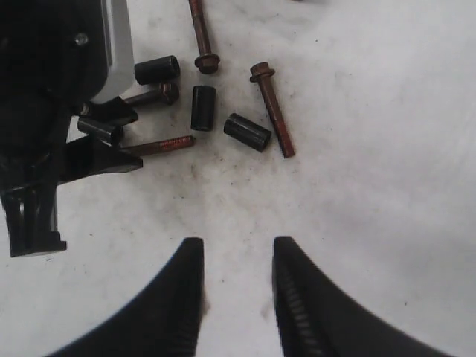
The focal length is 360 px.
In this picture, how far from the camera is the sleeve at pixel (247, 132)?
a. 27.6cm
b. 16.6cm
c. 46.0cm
a
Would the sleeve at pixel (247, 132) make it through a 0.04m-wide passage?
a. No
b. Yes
b
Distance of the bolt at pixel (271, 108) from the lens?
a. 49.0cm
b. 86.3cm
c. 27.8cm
c
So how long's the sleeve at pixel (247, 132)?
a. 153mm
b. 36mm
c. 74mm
b
